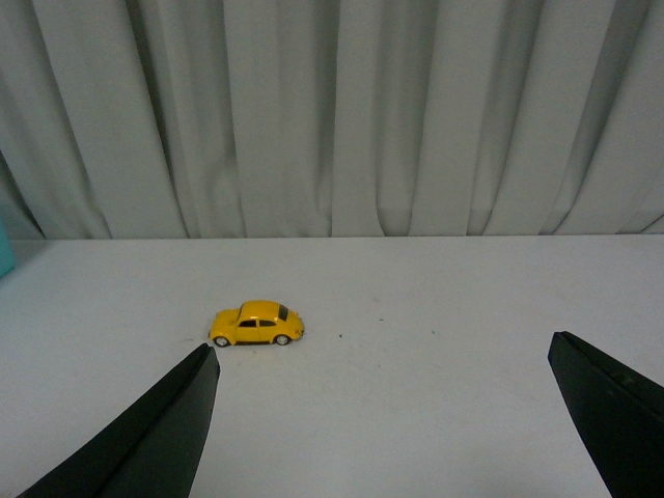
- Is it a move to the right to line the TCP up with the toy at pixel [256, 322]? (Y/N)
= N
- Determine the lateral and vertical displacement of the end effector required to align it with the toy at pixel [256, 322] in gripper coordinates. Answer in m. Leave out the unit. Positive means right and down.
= [-0.088, 0.209]
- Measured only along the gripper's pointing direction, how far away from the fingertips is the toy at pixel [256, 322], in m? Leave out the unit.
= 0.263
